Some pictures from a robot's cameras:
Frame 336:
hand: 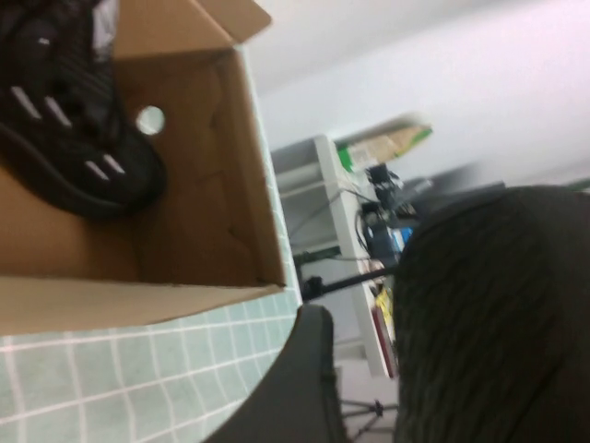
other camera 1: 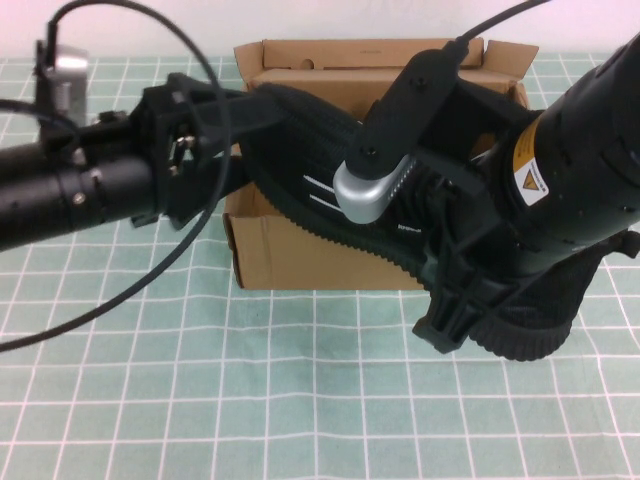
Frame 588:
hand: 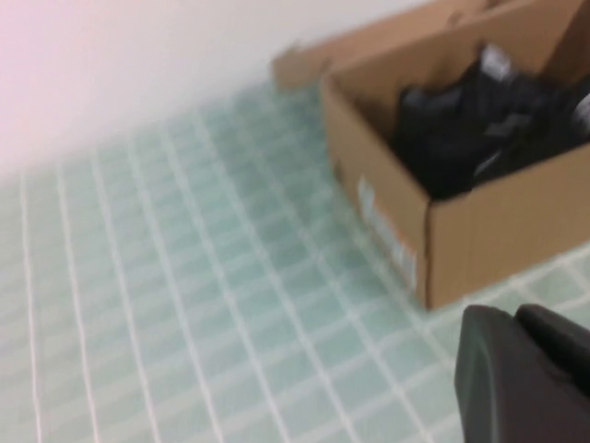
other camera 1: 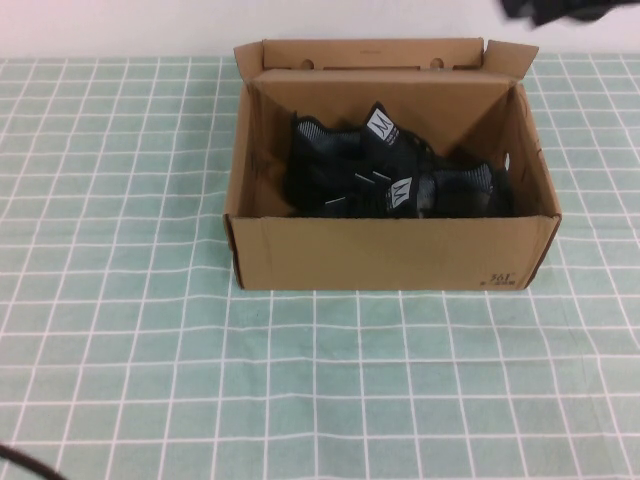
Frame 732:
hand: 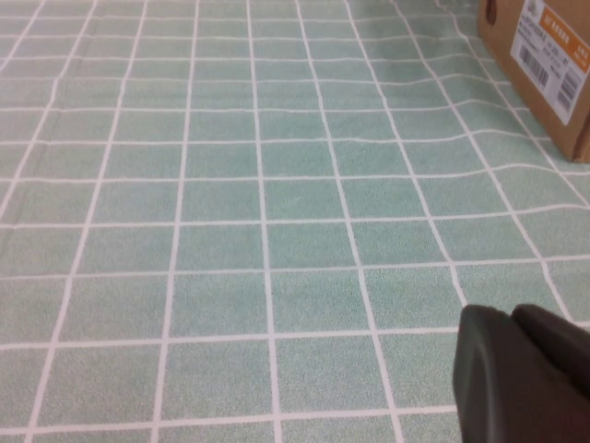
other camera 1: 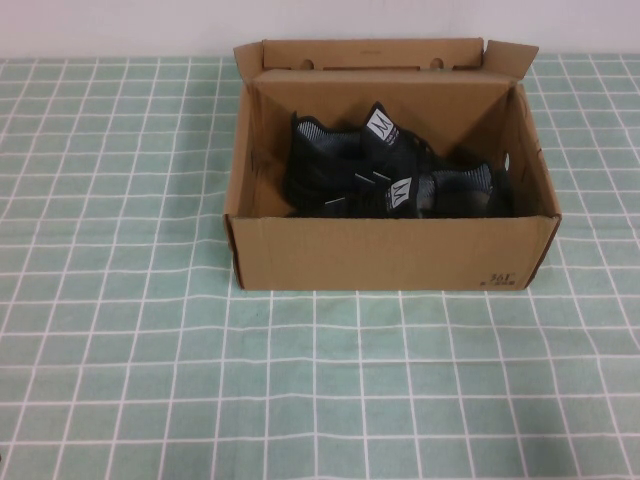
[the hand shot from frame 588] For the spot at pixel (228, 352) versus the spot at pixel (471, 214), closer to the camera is the spot at pixel (471, 214).
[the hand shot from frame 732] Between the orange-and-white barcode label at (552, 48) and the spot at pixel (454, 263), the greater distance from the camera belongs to the orange-and-white barcode label at (552, 48).
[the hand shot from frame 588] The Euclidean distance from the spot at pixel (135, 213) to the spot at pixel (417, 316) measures 34.9 centimetres.
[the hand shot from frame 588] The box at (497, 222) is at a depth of 42.4 centimetres.
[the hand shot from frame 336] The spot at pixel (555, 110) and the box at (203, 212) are 116.7 centimetres apart.
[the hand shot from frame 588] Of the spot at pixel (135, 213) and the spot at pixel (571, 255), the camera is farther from the spot at pixel (135, 213).
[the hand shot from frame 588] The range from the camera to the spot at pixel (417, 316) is 48.4 centimetres.
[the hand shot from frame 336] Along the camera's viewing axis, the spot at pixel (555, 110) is 132.4 centimetres out.
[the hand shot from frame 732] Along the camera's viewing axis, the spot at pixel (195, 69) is 42.9 centimetres out.
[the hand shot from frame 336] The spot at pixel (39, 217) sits 35.4 centimetres from the camera.
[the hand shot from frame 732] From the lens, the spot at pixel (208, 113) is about 38.5 centimetres away.
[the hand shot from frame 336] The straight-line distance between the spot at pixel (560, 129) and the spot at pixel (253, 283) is 133.3 centimetres.
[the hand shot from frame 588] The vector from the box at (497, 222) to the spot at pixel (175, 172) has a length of 40.9 centimetres.
